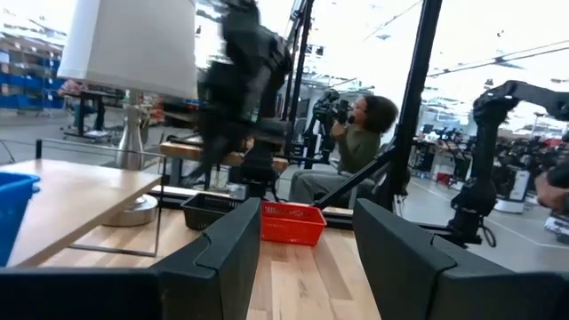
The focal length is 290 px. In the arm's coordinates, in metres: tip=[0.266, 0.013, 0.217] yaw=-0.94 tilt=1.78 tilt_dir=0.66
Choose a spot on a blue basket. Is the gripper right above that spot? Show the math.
Blue basket: pixel (19, 189)
Spot straight below the gripper: below the picture
Gap right in the picture ≈ -0.192 m
Gap up in the picture ≈ 0.087 m
Picture right, in the arm's axes = (cos(yaw), sin(yaw)) = (cos(-0.94), sin(-0.94)) = (0.590, -0.808)
Picture up, in the arm's axes = (-sin(yaw), cos(yaw)) = (0.808, 0.590)
Move = gap right × picture right + gap up × picture up = -0.192 × (0.590, -0.808) + 0.087 × (0.808, 0.590) = (-0.043, 0.206) m
Target = tip + move = (0.266, 0.013) + (-0.043, 0.206) = (0.223, 0.219) m
Length of the move = √((-0.043)² + 0.206²) = 0.210 m
Lined up (within 0.02 m)? 0.210 ≥ 0.02, so no
